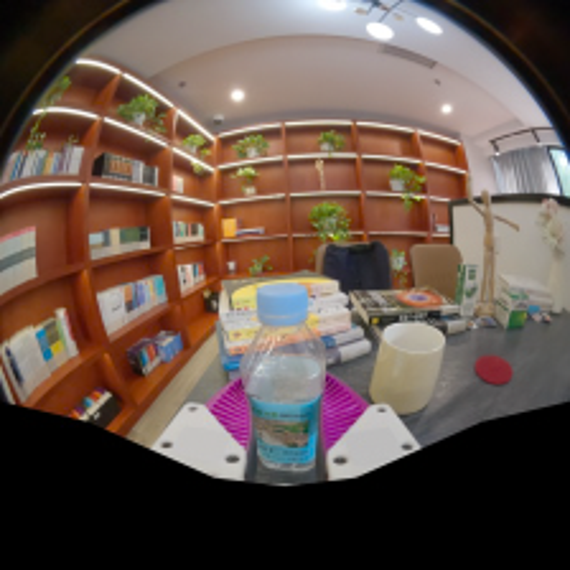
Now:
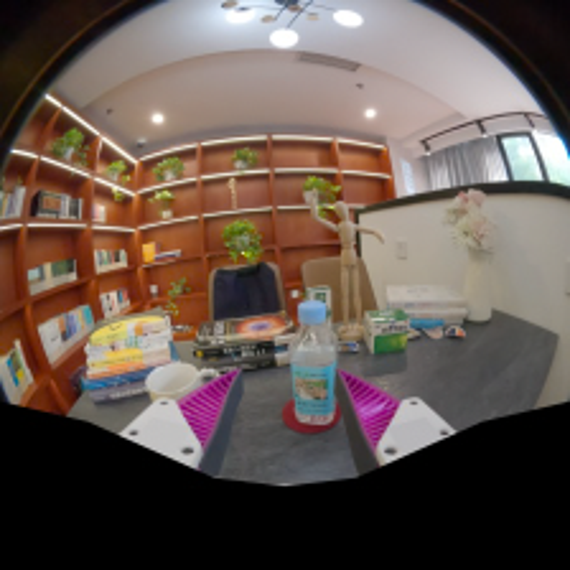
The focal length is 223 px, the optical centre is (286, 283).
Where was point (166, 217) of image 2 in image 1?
[250, 194]
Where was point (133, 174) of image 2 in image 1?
[212, 149]
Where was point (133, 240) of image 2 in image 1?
[212, 214]
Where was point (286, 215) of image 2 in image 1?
[373, 201]
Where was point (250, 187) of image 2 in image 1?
[337, 170]
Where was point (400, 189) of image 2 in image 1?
[476, 186]
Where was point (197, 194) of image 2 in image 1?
[283, 173]
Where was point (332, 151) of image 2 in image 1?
[413, 142]
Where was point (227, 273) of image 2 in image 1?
[339, 249]
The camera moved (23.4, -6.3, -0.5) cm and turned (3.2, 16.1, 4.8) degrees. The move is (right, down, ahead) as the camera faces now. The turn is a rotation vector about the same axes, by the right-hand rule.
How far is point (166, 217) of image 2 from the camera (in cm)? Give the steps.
In image 1: (250, 194)
Lens distortion: too large to triangulate
Estimated depth ~ 211.9 cm
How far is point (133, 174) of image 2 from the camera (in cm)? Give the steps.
In image 1: (212, 149)
Lens distortion: too large to triangulate
Estimated depth ~ 193.3 cm
